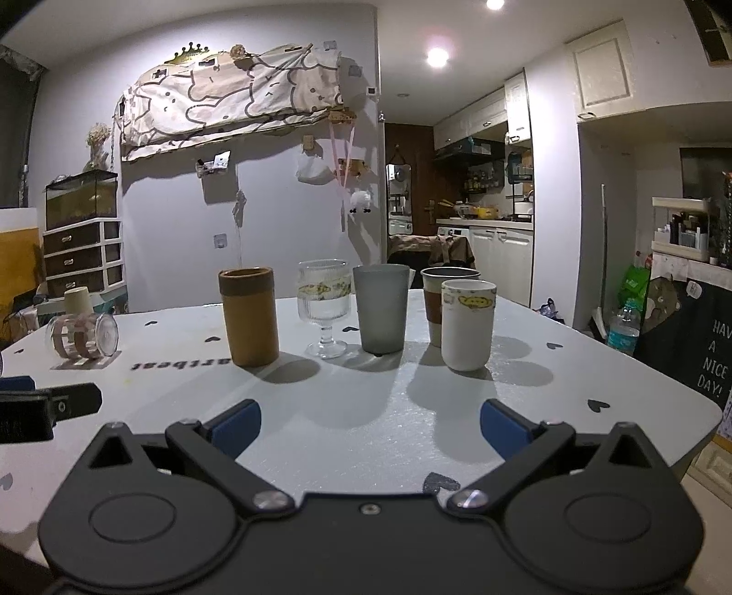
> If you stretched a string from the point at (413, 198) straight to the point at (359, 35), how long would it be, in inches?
The 3D distance between the point at (413, 198) and the point at (359, 35) comes to 93.8 in.
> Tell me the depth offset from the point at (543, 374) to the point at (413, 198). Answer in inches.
Depth-wise, the point at (413, 198) exceeds the point at (543, 374) by 120.5 in.
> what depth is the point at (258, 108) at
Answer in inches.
The distance from the camera to the point at (258, 108) is 42.8 in.
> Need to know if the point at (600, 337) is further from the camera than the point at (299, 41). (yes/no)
yes
